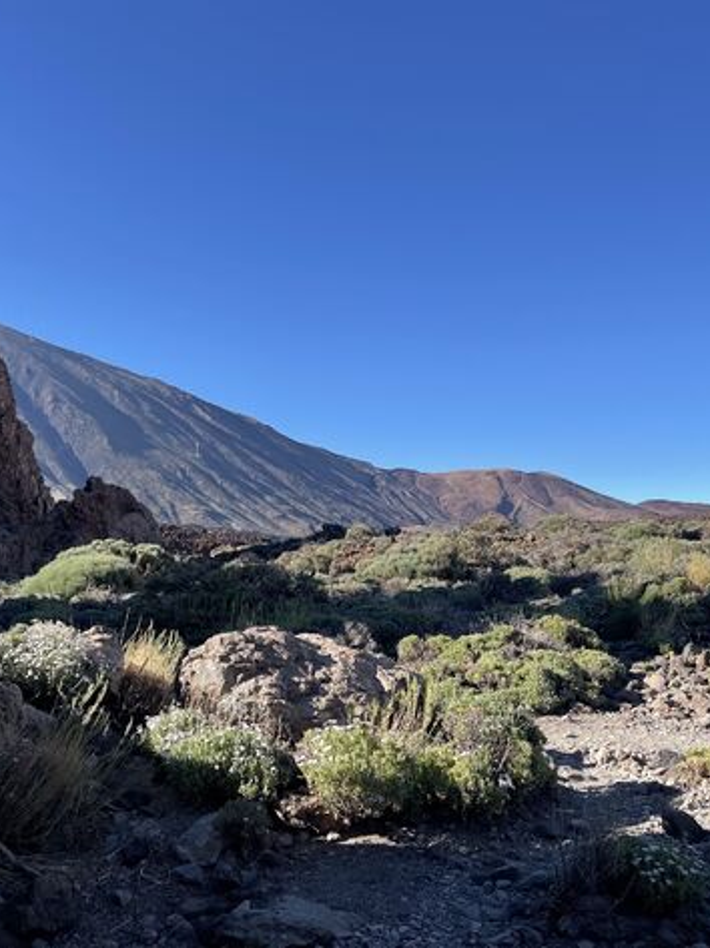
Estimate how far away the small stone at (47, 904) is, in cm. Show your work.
Edges: (51, 870), (51, 936)
Actual span: about 28.2 cm
Apparent span = 936 - 870 = 66 px
Focal length: about 900 px
Depth = focal length * actual span / apparent span = 900 * 28.2 / 66 = 384.5 cm
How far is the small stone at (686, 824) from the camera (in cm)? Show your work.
Edges: (659, 813), (706, 837)
Actual span: about 33.0 cm
Apparent span = sqrt((706 - 659)^2 + (837 - 813)^2) = 53 px
Depth = focal length * actual span / apparent span = 900 * 33.0 / 53 = 560.4 cm
